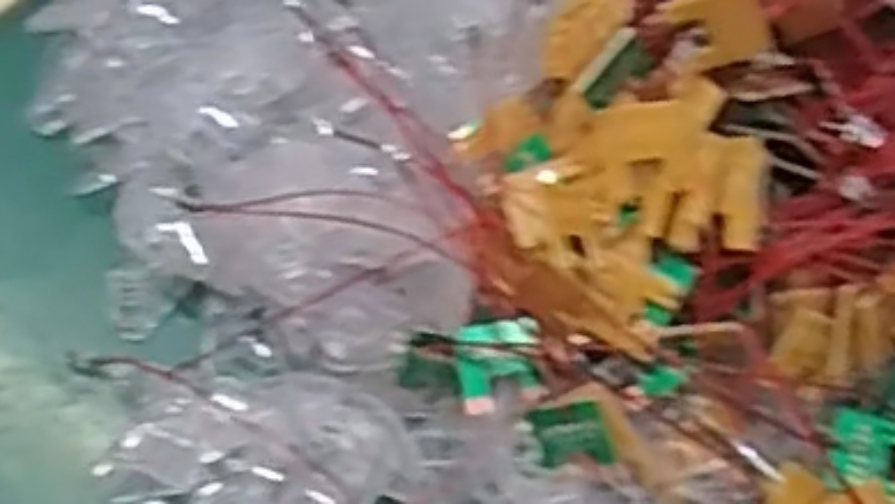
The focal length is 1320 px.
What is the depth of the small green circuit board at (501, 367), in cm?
39.3
